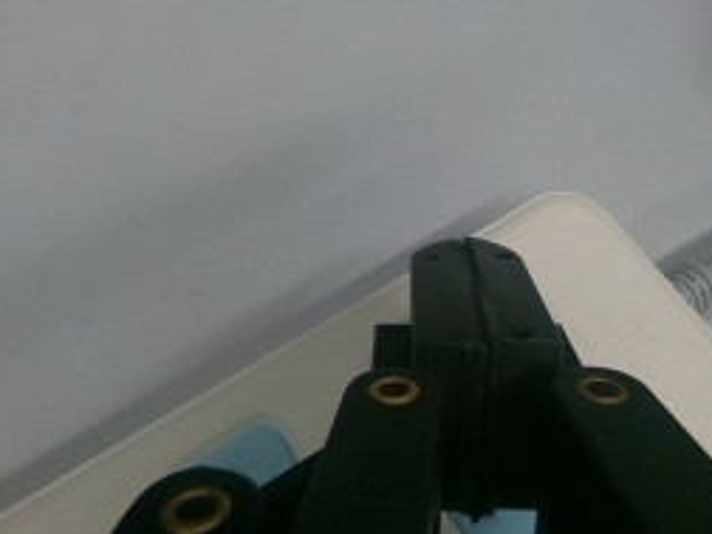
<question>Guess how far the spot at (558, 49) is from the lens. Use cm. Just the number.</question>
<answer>19.1</answer>
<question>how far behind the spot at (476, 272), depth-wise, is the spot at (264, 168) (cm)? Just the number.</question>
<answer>7.0</answer>
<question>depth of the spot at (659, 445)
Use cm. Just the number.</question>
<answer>6.0</answer>
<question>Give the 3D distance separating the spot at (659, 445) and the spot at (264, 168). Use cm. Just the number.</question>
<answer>12.4</answer>
